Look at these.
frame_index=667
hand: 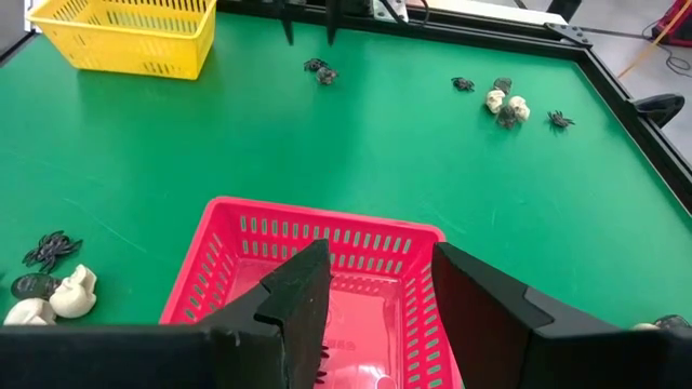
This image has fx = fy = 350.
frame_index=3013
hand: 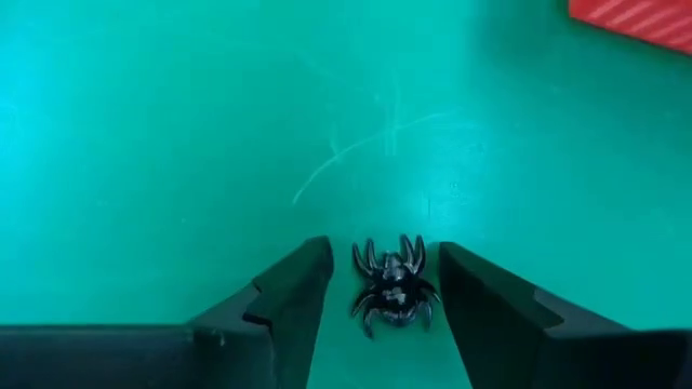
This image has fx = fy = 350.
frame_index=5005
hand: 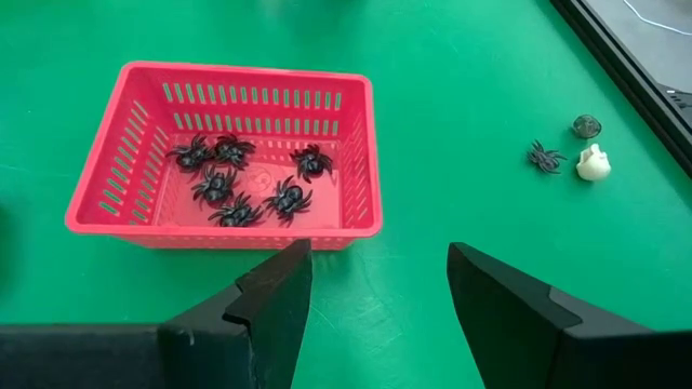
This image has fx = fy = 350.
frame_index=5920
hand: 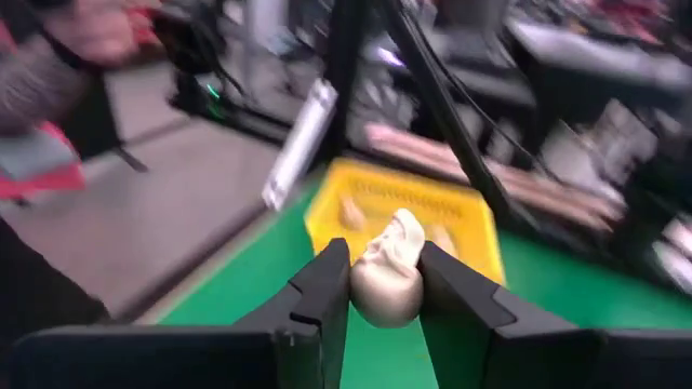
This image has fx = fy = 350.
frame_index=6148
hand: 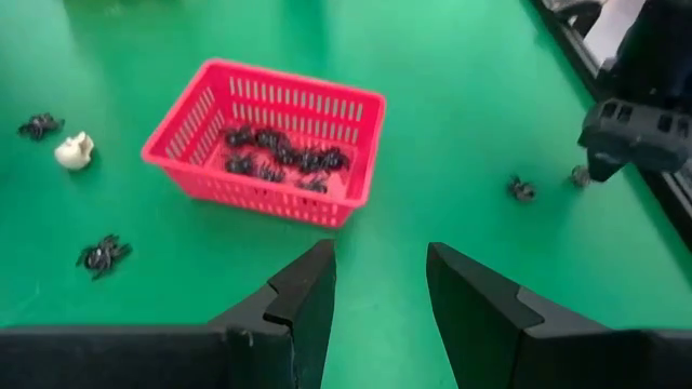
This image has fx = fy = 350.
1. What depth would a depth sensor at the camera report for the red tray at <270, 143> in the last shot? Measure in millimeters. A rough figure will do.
314 mm
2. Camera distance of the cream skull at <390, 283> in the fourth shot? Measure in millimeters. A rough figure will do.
85 mm
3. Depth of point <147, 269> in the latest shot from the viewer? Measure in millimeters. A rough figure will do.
245 mm
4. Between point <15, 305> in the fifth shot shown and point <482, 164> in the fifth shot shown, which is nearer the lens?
point <15, 305> in the fifth shot shown
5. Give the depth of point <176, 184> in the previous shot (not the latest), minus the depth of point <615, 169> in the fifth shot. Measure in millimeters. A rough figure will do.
1371 mm
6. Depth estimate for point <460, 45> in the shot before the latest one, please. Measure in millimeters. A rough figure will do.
819 mm
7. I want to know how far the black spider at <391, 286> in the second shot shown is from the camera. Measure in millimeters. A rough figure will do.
100 mm
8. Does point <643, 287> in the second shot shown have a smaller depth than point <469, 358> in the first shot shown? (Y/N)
N
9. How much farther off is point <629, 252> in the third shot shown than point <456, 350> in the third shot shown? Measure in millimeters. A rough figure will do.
47 mm
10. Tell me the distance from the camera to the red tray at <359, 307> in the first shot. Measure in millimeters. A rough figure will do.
248 mm
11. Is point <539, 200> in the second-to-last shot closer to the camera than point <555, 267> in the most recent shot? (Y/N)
N
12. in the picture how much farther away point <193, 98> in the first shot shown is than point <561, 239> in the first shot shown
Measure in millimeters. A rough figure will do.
53 mm
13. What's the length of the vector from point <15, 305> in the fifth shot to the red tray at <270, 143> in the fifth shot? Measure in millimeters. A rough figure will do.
206 mm
